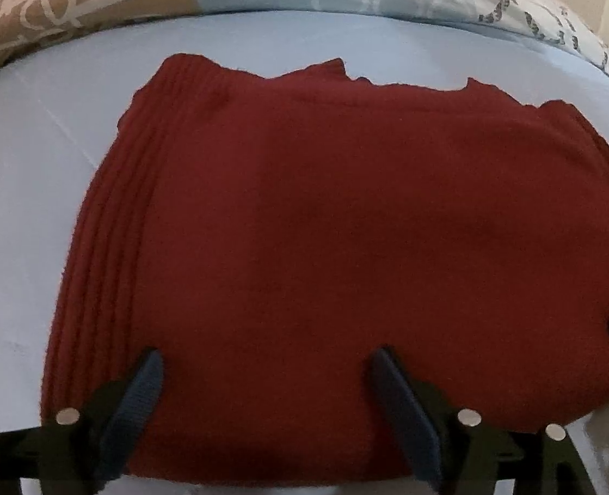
### Check if pixel (143, 20) is closer to camera than the dark red knitted garment at pixel (346, 249).
no

### From where this photo was taken, how far away is pixel (474, 339)?
~11.7 cm

### What's the depth of pixel (54, 78) in this frame?
~31.3 cm

### Please report the distance between the lens and pixel (3, 83).
~34.1 cm

### What distance separates pixel (274, 219) from the camera?
~13.9 cm

### Quick one: depth of pixel (498, 387)?
~10.6 cm

